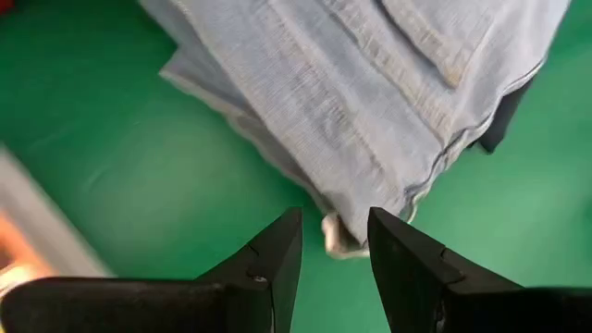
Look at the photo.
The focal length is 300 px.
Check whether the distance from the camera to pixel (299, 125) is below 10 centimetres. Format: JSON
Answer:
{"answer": false}
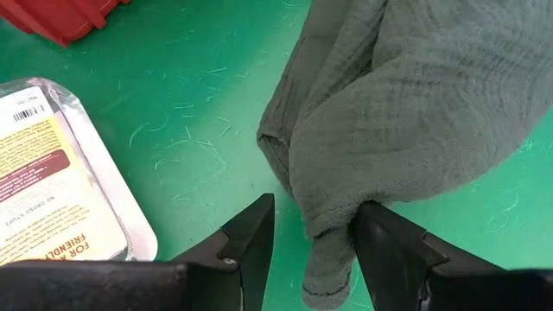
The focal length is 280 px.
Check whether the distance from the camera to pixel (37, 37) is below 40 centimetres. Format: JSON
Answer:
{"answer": true}
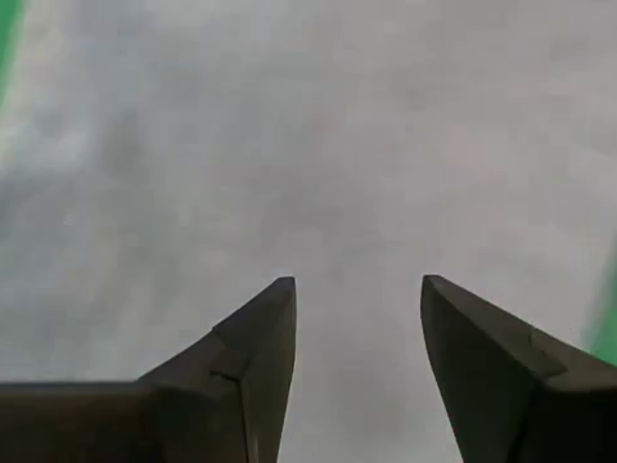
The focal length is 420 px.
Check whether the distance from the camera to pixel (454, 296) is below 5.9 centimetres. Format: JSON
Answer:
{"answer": false}
